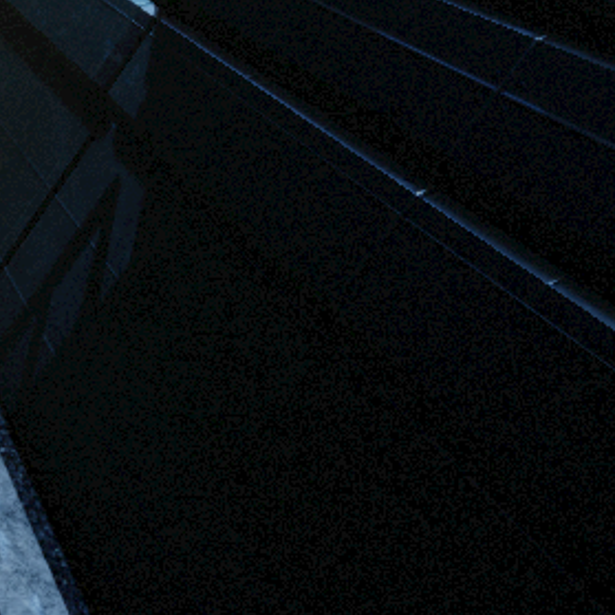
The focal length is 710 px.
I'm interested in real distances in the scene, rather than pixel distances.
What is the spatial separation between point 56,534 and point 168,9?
12.7ft

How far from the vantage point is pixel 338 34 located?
3995 millimetres

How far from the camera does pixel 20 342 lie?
5.21m

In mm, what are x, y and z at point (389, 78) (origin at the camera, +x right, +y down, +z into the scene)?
(430, -1247, 3755)

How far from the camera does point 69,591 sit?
431 centimetres

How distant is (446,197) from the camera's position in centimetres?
354

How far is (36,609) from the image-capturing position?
4022 millimetres

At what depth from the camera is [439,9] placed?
145 inches

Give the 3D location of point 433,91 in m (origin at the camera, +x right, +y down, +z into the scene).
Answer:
(0.63, -1.12, 3.60)

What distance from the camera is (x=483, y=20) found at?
3537mm

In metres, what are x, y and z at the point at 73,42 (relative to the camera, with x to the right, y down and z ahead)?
(-1.95, -2.21, 5.43)

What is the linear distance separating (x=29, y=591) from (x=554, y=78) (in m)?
3.85

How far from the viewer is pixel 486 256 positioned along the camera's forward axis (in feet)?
10.8

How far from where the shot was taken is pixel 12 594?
3975 millimetres

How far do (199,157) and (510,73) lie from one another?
1914 millimetres
